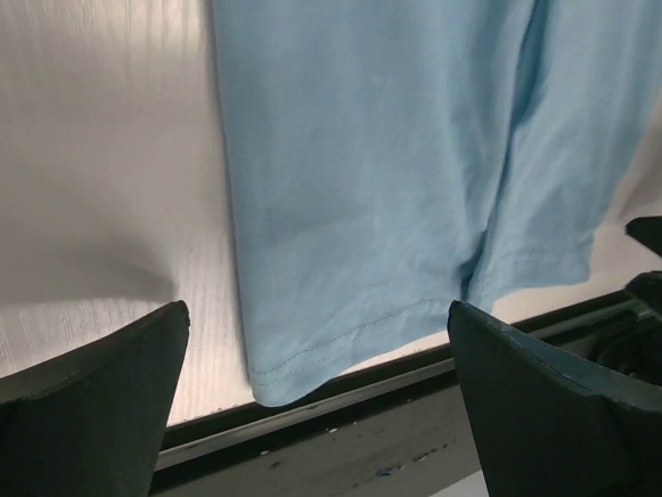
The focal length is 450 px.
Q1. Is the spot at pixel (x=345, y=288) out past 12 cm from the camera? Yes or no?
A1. yes

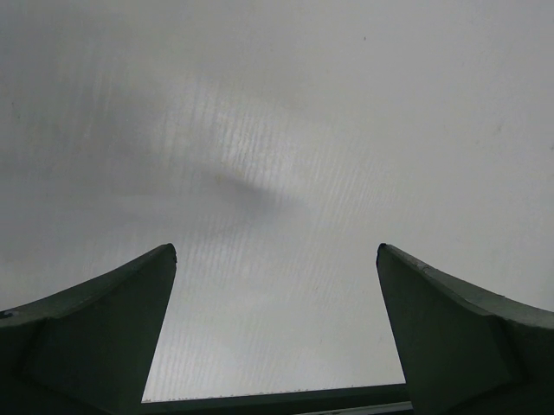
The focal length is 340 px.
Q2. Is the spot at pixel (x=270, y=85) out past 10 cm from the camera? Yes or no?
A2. yes

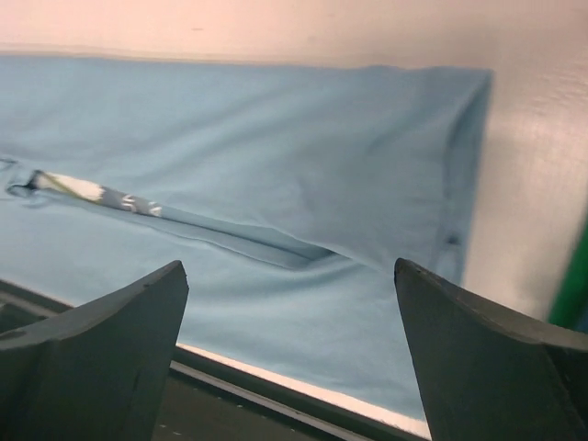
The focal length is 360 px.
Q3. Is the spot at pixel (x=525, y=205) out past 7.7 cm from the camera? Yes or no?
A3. yes

